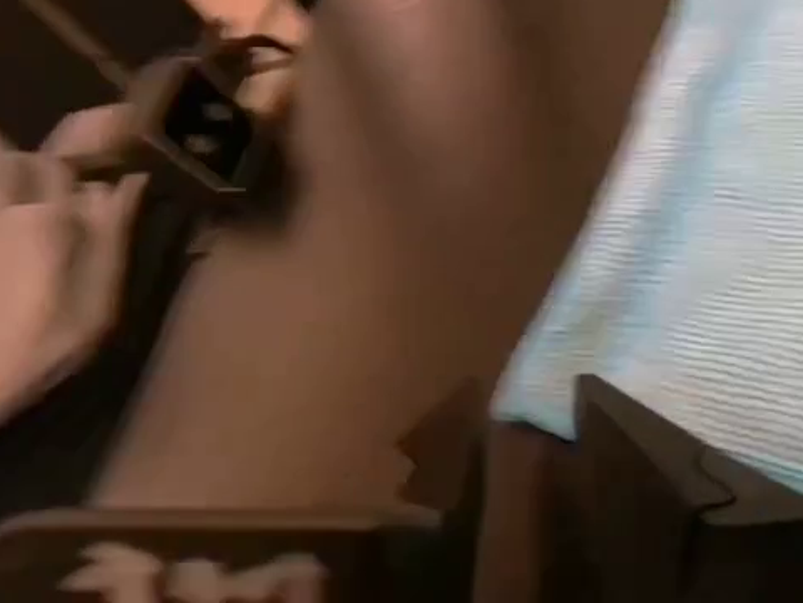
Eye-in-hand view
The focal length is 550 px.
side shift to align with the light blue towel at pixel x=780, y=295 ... right by 5.8 cm
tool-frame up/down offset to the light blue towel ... up by 1.5 cm
